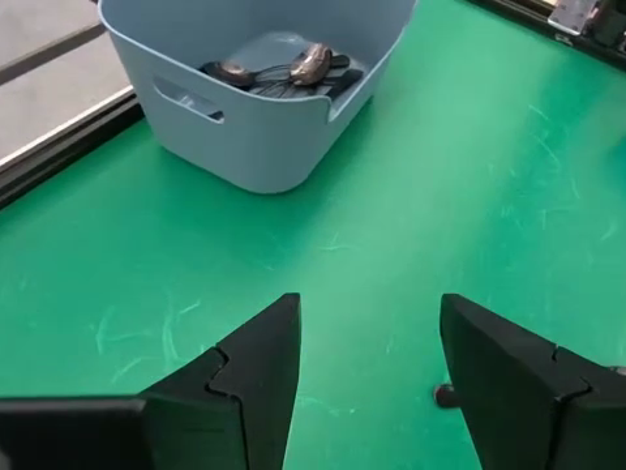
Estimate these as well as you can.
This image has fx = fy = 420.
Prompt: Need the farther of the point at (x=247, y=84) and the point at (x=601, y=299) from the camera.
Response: the point at (x=247, y=84)

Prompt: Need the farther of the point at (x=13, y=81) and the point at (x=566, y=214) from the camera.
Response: the point at (x=13, y=81)

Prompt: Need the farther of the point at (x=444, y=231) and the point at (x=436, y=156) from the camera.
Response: the point at (x=436, y=156)

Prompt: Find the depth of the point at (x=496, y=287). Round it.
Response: 14 inches

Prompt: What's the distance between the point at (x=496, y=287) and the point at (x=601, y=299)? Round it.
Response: 4 inches

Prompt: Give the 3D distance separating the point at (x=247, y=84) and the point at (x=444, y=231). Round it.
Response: 10 inches

